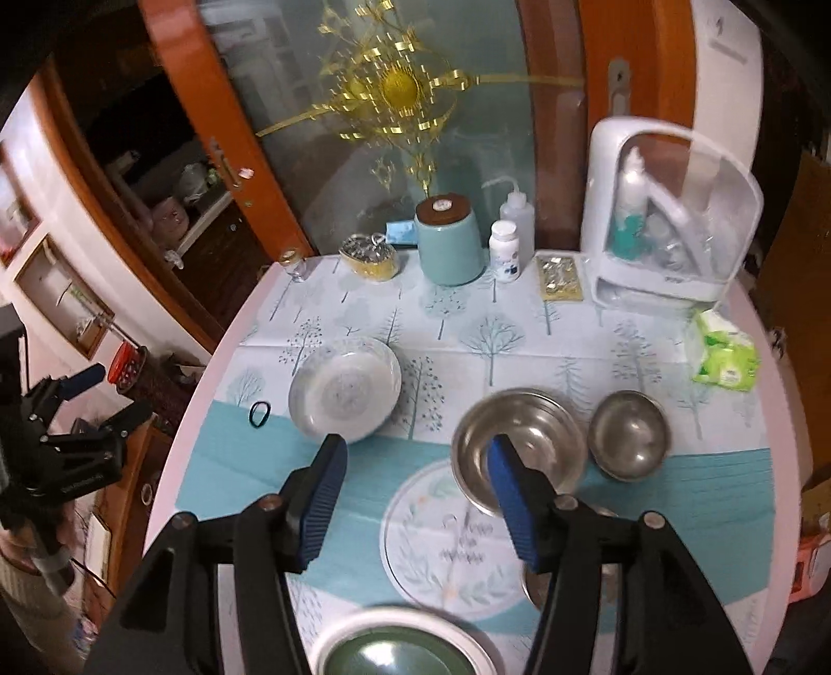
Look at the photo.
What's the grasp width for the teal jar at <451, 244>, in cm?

Approximately 10.3 centimeters.

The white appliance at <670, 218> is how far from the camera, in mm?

271 millimeters from the camera.

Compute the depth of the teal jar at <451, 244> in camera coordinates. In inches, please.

It's 18.5 inches away.

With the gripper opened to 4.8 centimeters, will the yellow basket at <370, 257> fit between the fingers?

No.

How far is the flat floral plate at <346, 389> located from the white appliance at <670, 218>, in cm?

Straight line: 51.0 centimeters.

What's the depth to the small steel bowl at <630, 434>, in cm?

30.5 centimeters from the camera.

